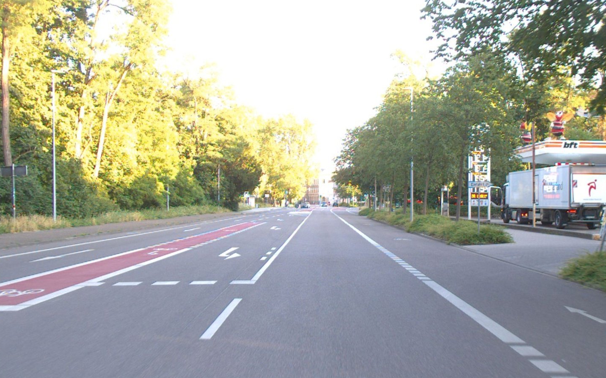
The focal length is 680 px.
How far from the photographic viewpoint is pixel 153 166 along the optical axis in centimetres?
6446

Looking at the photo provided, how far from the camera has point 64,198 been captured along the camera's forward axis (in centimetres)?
4349

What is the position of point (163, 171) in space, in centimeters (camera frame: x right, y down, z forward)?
(-1285, -153, 6372)

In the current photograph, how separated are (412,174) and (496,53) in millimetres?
30337

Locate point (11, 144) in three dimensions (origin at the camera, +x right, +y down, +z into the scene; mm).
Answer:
(-15881, -2301, 38335)

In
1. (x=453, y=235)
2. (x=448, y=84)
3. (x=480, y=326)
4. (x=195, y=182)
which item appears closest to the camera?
(x=480, y=326)

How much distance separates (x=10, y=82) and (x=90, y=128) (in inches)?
578

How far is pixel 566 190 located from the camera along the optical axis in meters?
40.4

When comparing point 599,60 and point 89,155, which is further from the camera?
point 89,155

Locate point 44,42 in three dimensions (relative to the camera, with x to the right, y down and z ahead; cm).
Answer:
(-1765, -952, 4794)

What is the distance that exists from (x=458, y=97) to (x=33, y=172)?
78.5 ft

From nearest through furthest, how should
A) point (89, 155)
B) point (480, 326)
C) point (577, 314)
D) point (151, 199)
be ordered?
point (480, 326), point (577, 314), point (89, 155), point (151, 199)

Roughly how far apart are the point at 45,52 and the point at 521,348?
159ft

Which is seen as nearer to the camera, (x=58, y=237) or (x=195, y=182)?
(x=58, y=237)

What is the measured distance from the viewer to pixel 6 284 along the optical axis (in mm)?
13243

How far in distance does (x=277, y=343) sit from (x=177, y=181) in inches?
2597

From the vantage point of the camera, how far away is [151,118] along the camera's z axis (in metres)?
73.1

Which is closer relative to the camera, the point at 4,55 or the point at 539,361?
the point at 539,361

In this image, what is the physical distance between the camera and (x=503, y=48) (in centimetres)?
1294

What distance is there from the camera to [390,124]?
48323mm

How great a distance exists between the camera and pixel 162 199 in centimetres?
6461

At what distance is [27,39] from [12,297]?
1209 inches

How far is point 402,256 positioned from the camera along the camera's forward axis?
19.7 m
